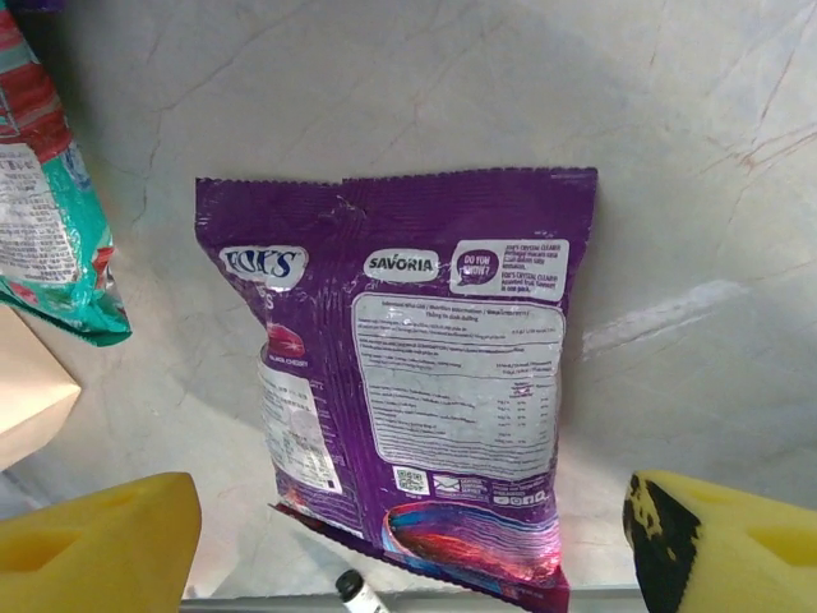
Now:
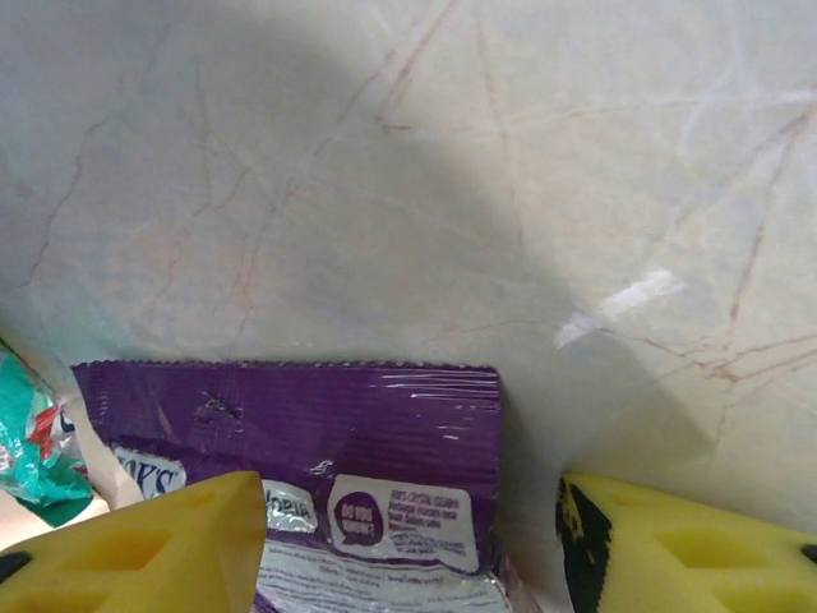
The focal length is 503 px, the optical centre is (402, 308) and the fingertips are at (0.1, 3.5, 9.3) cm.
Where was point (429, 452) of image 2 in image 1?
[540, 221]
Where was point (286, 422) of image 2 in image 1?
[416, 212]
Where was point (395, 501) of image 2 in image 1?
[509, 250]
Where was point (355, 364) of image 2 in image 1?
[482, 170]
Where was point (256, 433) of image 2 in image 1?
[386, 222]
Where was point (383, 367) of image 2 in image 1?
[508, 170]
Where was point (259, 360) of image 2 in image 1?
[391, 176]
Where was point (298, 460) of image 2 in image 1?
[424, 235]
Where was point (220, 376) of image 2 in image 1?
[350, 188]
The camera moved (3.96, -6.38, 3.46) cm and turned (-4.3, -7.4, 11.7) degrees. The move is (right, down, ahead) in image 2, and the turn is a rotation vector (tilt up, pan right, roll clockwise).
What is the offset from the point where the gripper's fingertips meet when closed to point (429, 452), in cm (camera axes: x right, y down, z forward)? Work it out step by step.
In image 1: (540, 221)
Lens distortion: small
Without the rotation = (540, 221) rotated by (4.3, 7.4, -11.7) degrees = (589, 142)
Disparity in y = 142 - 452 = -310 px
Pixels from centre = 142 - 308 = -166 px
Depth = (focal length * move down - pixels from centre * move ahead) / disparity = (503 * (-6.38) - (-166) * 3.46) / (-310) = (-3209.14 - (-574.36)) / (-310) = -2634.78 / (-310) = 8.5 cm
Right of the camera = (x - centre x) * depth / focal length = (429 - 402) * 8.5 / 503 = 0.5 cm
Down from the camera = (y - centre y) * depth / focal length = (452 - 308) * 8.5 / 503 = 2.4 cm
From the fingertips = (right, down, depth) - fingertips = (0.5, 2.4, 8.5) - (0.1, 3.5, 9.3) = (0.4, -1.1, -0.8) cm
Between the fingers? maybe
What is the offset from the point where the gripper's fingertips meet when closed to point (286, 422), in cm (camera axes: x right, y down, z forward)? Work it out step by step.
In image 1: (416, 212)
Lens distortion: small
Without the rotation = (416, 212) rotated by (4.3, 7.4, -11.7) degrees = (458, 164)
Disparity in y = 164 - 422 = -258 px
Pixels from centre = 164 - 308 = -144 px
Depth = (focal length * move down - pixels from centre * move ahead) / disparity = (503 * (-6.38) - (-144) * 3.46) / (-258) = (-3209.14 - (-498.24)) / (-258) = -2710.9 / (-258) = 10.5 cm
Right of the camera = (x - centre x) * depth / focal length = (286 - 402) * 10.5 / 503 = -2.4 cm
Down from the camera = (y - centre y) * depth / focal length = (422 - 308) * 10.5 / 503 = 2.4 cm
From the fingertips = (right, down, depth) - fingertips = (-2.4, 2.4, 10.5) - (0.1, 3.5, 9.3) = (-2.5, -1.1, 1.2) cm
Between the fingers? no
